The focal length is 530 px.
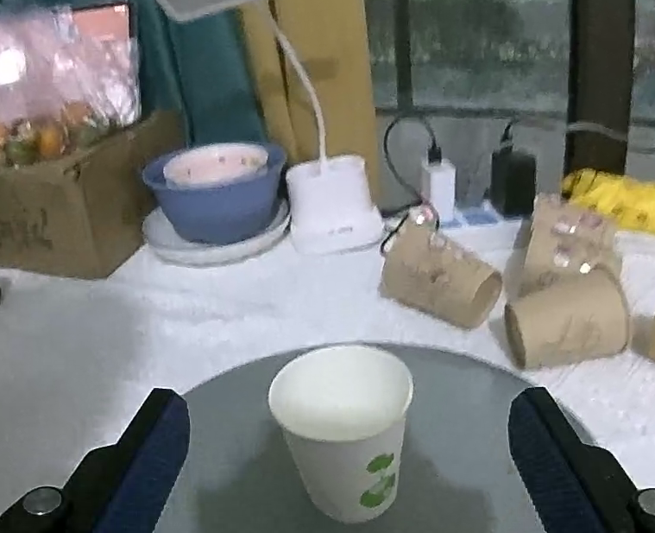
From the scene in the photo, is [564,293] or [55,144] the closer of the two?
[564,293]

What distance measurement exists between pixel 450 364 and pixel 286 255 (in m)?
0.244

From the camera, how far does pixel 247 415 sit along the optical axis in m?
0.359

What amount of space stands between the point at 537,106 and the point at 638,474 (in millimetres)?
514

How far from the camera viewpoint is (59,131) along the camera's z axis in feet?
1.723

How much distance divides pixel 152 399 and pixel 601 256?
39.9 cm

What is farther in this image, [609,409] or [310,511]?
[609,409]

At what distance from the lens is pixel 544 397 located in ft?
0.345

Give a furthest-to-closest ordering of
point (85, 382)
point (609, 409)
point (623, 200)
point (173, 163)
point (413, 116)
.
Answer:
point (413, 116) → point (173, 163) → point (623, 200) → point (85, 382) → point (609, 409)

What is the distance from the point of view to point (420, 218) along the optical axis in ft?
1.857

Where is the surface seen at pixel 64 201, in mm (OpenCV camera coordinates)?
(-270, -64, 494)

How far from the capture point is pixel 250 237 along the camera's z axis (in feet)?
1.935

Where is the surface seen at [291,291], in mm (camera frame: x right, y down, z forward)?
(-35, 24, 507)

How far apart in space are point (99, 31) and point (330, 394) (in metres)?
0.563

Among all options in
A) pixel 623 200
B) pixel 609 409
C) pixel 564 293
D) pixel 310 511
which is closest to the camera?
pixel 310 511

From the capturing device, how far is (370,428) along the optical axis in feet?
0.792

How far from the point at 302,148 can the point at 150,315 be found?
264mm

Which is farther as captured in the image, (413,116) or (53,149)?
(413,116)

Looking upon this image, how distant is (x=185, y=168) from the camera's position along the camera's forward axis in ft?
2.001

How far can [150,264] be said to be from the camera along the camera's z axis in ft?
1.877

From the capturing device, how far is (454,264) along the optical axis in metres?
0.419

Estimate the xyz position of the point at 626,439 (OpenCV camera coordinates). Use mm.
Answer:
(195, 115, 295)

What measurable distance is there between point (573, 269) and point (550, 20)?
37.3 cm
